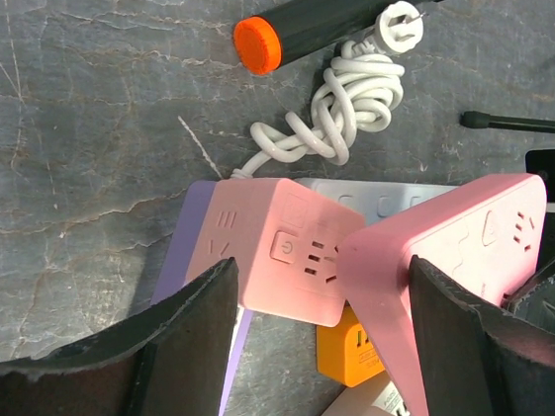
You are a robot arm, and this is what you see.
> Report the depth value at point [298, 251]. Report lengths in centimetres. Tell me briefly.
About 19.4 centimeters from the camera.
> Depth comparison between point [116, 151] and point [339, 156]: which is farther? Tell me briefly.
Point [339, 156] lies farther out.
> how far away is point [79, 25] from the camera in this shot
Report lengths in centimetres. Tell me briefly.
22.1 centimeters.
